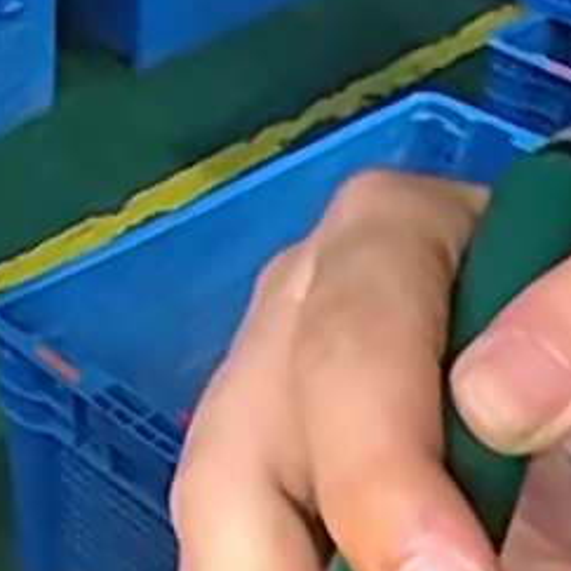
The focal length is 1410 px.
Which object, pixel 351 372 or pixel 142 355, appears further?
pixel 142 355

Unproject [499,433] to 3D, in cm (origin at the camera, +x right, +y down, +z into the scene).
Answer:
(3.0, 2.1, 20.1)

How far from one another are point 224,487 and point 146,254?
101.9 cm

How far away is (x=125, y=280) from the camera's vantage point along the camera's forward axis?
1.21m

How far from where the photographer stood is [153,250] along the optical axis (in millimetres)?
1235

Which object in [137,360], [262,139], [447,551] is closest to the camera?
[447,551]

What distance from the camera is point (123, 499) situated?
1.10 m

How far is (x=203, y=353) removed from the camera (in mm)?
1287

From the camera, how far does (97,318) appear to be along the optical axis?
119.6 centimetres

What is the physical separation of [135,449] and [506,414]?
85.2cm

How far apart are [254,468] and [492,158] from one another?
120.9 centimetres

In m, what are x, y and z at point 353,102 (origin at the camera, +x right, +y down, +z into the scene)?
(0.094, -0.256, 2.015)

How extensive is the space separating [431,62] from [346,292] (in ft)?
6.36

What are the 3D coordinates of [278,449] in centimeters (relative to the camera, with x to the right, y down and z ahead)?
(-0.1, 2.6, 22.2)

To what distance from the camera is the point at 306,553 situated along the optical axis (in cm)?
20.9

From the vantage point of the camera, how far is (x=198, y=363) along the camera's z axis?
128.8 cm

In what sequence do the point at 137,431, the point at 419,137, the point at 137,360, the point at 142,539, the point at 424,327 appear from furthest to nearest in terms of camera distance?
the point at 419,137 > the point at 137,360 > the point at 142,539 > the point at 137,431 > the point at 424,327

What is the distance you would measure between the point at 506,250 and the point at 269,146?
1.63 meters

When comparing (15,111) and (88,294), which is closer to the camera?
(88,294)

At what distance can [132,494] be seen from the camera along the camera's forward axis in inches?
42.38

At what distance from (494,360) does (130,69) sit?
75.67 inches

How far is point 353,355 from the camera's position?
0.20 metres

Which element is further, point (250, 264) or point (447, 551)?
point (250, 264)
